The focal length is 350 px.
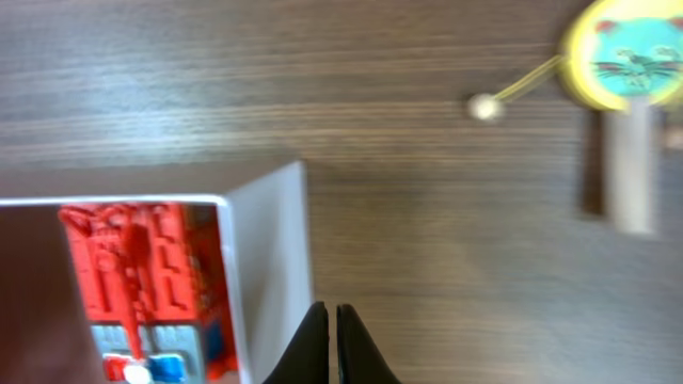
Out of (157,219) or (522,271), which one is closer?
(157,219)

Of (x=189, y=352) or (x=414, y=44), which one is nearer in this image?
(x=189, y=352)

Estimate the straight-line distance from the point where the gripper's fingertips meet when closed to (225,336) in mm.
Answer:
60

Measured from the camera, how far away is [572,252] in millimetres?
171

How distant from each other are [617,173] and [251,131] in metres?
0.170

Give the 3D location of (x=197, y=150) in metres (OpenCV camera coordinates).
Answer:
(-0.074, -0.021, 0.182)

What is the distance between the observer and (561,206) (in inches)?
6.58

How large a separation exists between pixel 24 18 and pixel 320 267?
202mm

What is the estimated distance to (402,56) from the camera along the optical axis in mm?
163

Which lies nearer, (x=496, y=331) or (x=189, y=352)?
(x=189, y=352)

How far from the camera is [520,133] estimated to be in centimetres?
16.3

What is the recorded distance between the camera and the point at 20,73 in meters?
0.185

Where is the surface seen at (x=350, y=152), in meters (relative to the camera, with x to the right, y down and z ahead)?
(0.006, -0.019, 0.174)

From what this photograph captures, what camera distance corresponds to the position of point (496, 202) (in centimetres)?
17.0

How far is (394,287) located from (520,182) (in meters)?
0.082

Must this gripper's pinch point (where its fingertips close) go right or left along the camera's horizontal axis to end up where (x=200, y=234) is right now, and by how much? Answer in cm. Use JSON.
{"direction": "left", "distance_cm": 4.8}

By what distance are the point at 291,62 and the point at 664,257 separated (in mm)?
204

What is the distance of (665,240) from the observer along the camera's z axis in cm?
16.5

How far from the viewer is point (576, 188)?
165 millimetres

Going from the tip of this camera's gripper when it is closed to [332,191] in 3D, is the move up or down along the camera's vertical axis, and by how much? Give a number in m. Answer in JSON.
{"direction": "up", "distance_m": 0.035}

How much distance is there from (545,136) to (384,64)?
8.3 centimetres

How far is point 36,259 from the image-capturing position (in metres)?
0.201

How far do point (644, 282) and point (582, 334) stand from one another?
3.9 centimetres

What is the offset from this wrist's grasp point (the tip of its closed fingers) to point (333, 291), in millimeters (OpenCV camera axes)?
(-2, 20, 93)

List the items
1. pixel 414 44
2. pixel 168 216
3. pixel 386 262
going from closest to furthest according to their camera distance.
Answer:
pixel 168 216, pixel 414 44, pixel 386 262

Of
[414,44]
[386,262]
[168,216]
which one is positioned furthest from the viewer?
[386,262]

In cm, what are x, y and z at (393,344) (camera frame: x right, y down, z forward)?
(3.0, 8.4, 19.0)
